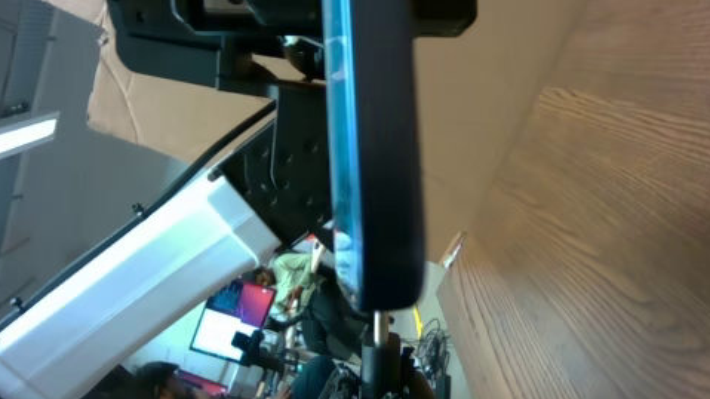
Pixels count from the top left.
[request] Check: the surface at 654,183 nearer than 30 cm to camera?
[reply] no
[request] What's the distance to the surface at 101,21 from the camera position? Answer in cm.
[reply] 75.5 cm
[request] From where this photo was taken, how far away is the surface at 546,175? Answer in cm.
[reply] 67.4 cm
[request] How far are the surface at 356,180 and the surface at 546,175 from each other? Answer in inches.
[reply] 27.0 in
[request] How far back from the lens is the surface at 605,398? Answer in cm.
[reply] 41.2 cm
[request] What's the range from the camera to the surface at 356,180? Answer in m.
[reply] 0.048 m
